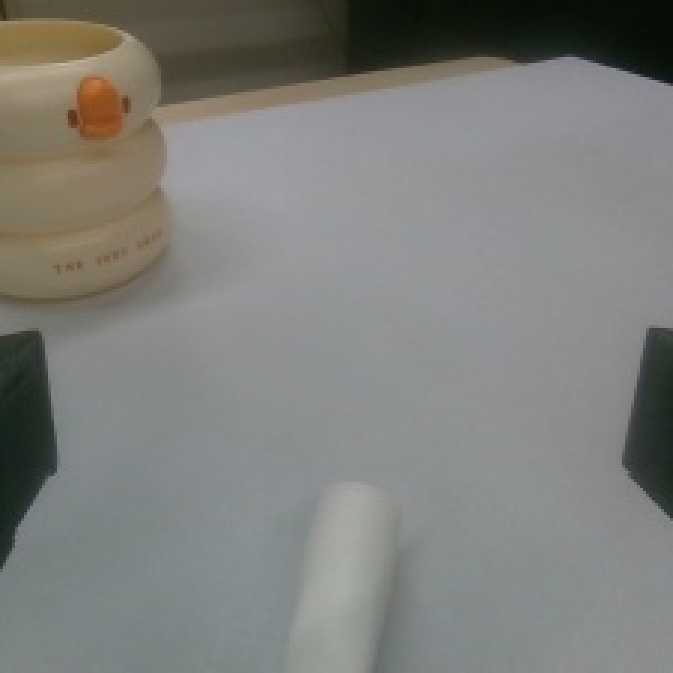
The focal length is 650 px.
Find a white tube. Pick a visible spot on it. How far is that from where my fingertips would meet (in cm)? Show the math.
Where the fingertips would meet: pixel (332, 358), depth: about 11.4 cm
White tube: pixel (352, 540), depth: about 16.6 cm
Forward = object depth - fingertip depth = 16.6 - 11.4 = 5.2 cm
Right of the fingertips: about 1.0 cm
Down from the fingertips: about 5.0 cm
Distance = sqrt(forward^2 + right^2 + down^2) = sqrt(5.2^2 + 1.0^2 + 5.0^2) = 7.3 cm
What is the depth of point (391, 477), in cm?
21.1
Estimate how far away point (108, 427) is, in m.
0.23
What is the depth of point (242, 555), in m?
0.19
